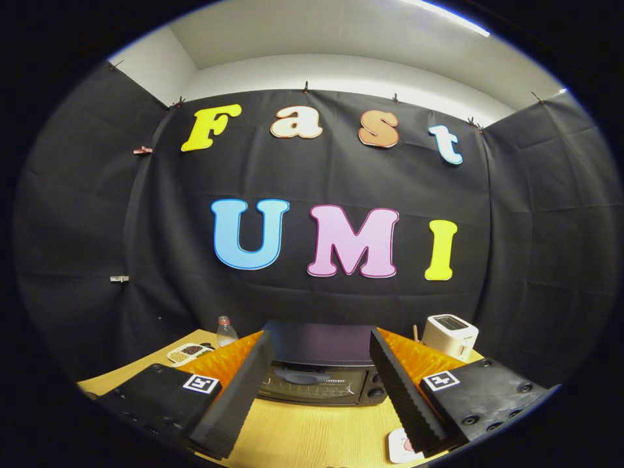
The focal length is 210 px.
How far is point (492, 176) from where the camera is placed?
0.844 m

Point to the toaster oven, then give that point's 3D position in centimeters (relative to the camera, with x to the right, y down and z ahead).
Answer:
(321, 370), at (1.4, 30.3, 33.1)

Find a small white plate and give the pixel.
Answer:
[399, 447]

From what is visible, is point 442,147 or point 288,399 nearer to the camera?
point 288,399

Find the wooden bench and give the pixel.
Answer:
(305, 435)

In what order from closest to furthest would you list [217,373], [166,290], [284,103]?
[217,373]
[166,290]
[284,103]

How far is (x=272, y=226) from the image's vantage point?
32.42 inches

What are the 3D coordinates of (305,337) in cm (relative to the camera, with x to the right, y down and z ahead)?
(-2.0, 29.1, 46.6)

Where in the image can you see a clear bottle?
(225,331)

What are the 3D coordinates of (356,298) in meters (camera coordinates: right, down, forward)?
(0.174, 0.289, 0.791)

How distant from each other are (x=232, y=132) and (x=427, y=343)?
1332mm

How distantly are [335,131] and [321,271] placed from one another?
72.1cm

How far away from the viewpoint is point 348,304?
0.787 metres

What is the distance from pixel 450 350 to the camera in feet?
1.456

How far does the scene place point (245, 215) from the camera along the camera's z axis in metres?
0.828

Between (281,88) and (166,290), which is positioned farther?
(281,88)

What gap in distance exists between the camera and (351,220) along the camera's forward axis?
0.832 m

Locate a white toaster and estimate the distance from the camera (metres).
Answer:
(451, 335), 0.467 metres

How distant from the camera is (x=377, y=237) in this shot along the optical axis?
2.698ft

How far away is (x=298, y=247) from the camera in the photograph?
815 millimetres

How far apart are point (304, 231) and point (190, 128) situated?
3.004 feet

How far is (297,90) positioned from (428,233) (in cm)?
110.2
